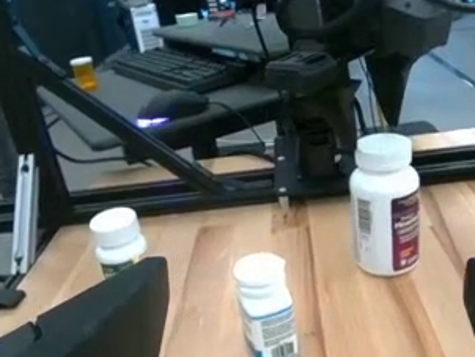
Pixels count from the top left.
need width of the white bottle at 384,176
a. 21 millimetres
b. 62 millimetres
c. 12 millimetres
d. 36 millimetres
b
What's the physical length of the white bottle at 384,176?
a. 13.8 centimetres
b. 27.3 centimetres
a
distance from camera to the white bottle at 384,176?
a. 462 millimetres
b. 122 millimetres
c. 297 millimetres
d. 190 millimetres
a
